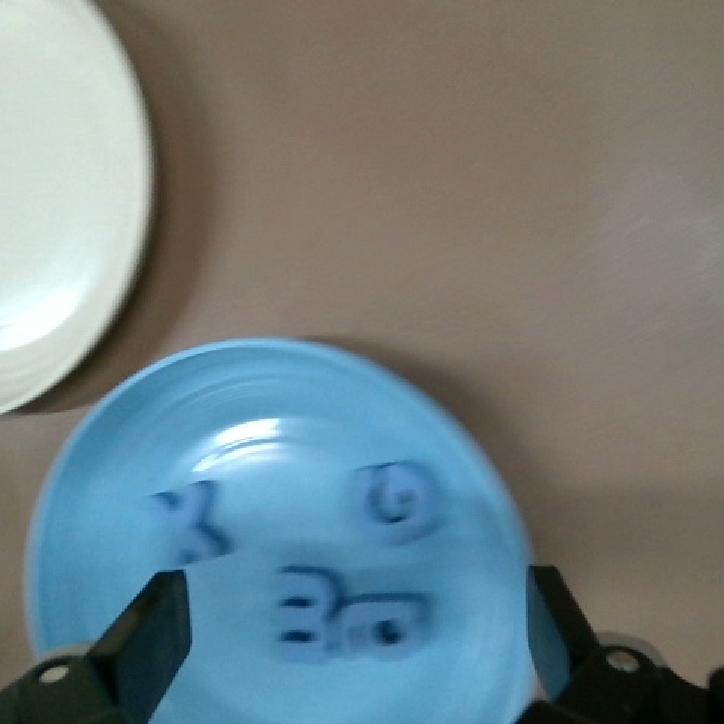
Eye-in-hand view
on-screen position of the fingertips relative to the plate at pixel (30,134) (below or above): below
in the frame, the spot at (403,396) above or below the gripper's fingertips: above
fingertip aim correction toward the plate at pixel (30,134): left: 15.2 centimeters; up: 15.0 centimeters
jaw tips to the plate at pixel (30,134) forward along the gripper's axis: 11.3 centimeters
